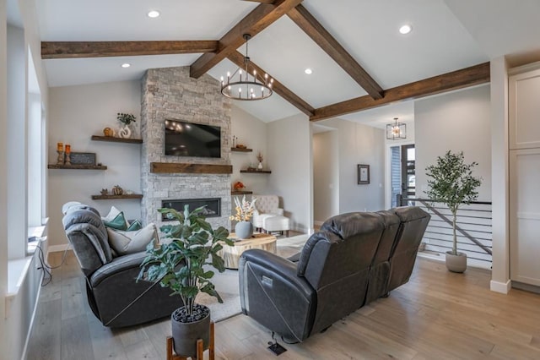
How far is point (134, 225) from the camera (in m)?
3.299
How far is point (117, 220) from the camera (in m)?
3.203
